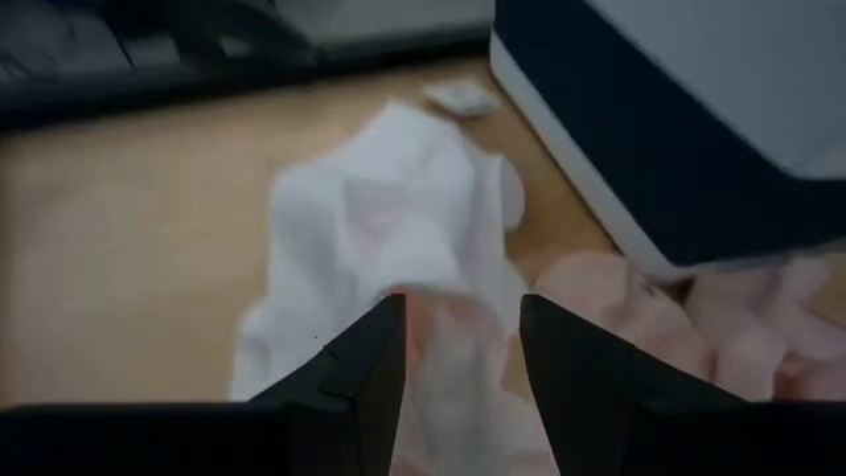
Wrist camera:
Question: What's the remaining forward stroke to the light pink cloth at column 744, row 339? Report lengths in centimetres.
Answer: 4.1

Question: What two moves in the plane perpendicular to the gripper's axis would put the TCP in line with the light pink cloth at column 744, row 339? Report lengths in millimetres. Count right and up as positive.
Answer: [+109, -33]

